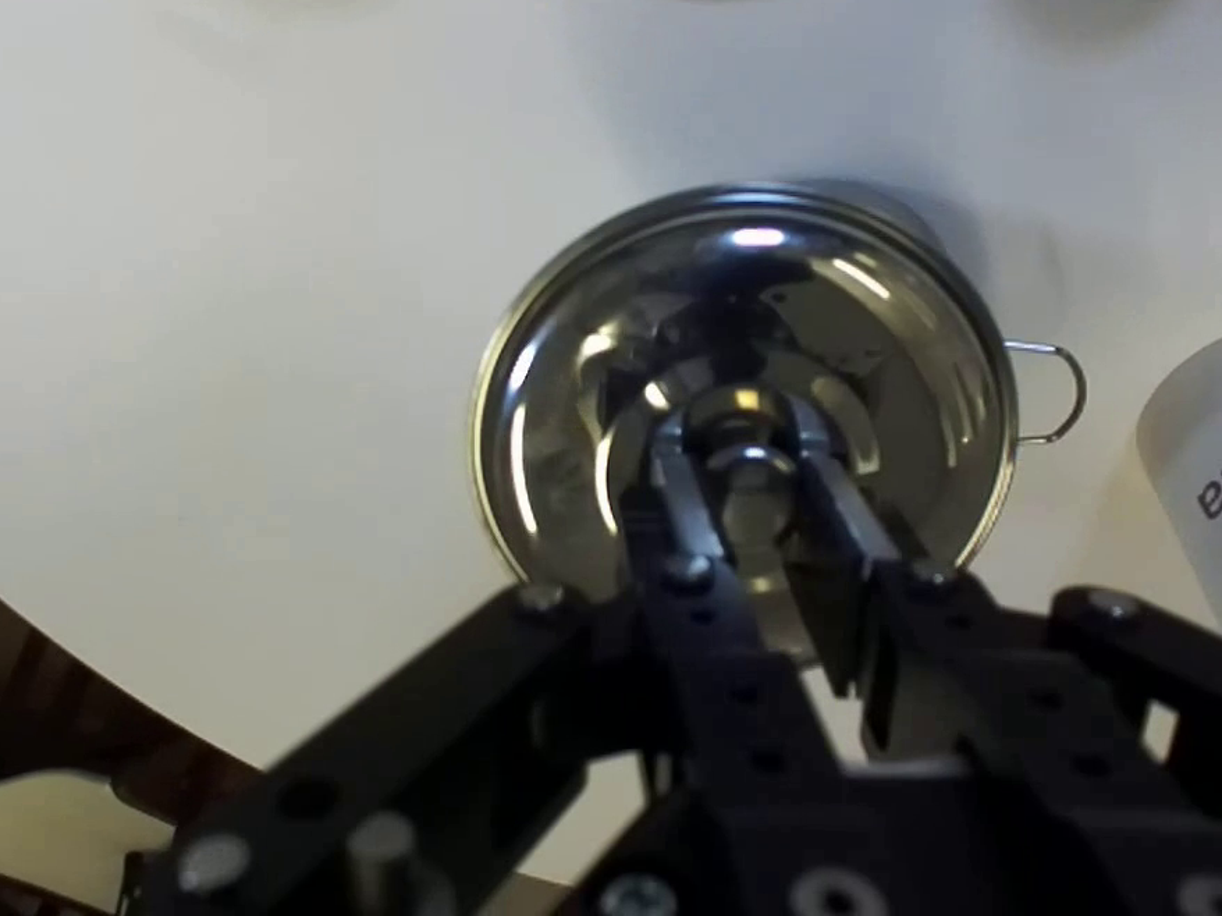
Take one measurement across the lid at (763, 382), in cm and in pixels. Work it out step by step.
True size ≈ 9.8 cm
Edge pixels: (475, 411), (1006, 359)
Size in pixels = √((1006 − 475)² + (411 − 359)²) = 534 px
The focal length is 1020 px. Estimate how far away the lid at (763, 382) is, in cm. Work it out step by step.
Depth = focal length × true size / size in pixels = 1020 × 9.8 / 534 = 18.7 cm
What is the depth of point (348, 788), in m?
0.090
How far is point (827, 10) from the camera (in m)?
0.272
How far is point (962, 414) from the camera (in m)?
0.188
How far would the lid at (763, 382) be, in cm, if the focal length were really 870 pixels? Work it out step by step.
Depth = focal length × true size / size in pixels = 870 × 9.8 / 534 = 16.0 cm
